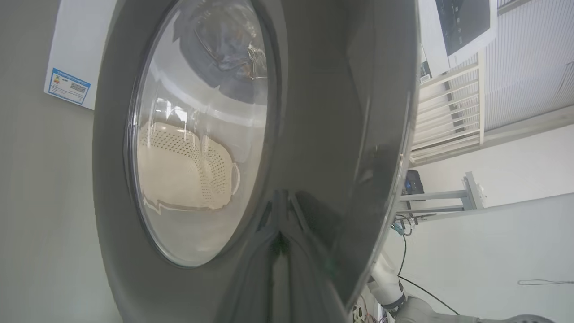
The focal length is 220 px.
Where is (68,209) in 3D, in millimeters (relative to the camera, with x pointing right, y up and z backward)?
(-485, -116, -462)

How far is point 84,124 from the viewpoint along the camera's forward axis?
53.3cm

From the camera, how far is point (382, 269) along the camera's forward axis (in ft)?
1.789

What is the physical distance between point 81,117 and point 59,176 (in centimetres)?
15.9

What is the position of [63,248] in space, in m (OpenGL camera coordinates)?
(-0.472, -0.194, -0.434)

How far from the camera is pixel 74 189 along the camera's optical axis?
480mm

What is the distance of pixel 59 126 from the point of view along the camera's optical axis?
49.5cm

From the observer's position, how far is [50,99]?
0.493 m

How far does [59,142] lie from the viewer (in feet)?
1.598

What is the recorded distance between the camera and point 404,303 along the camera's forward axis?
533 mm

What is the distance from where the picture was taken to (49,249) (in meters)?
0.417

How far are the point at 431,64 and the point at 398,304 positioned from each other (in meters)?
0.567

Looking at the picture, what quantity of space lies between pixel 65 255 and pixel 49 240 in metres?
0.045
